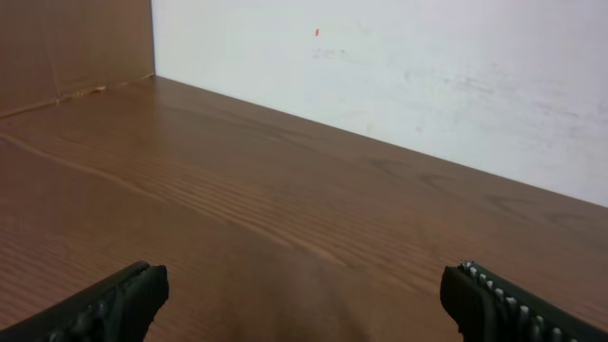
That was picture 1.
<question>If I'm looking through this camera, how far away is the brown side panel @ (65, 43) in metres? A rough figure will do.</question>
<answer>0.50 meters.</answer>
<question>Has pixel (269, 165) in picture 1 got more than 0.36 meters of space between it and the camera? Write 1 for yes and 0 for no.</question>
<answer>1</answer>
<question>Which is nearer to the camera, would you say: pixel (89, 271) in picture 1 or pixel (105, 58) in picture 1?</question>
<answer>Pixel (89, 271) in picture 1.</answer>
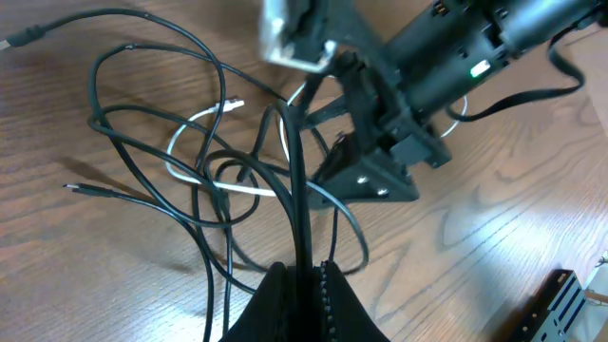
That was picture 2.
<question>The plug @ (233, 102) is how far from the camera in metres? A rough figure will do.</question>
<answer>0.31 meters.</answer>
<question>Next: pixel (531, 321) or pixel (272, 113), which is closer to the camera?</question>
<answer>Pixel (272, 113).</answer>
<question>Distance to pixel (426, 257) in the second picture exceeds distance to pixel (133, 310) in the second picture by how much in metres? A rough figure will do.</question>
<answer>0.15 meters.</answer>
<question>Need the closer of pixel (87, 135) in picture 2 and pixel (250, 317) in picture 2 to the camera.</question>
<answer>Pixel (250, 317) in picture 2.</answer>
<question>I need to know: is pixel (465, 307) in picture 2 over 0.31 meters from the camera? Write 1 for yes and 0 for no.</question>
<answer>1</answer>
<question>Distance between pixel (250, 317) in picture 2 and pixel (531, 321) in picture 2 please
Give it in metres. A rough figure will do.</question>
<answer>0.55 meters.</answer>
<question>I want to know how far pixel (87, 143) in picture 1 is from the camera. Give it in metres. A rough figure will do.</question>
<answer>0.42 meters.</answer>
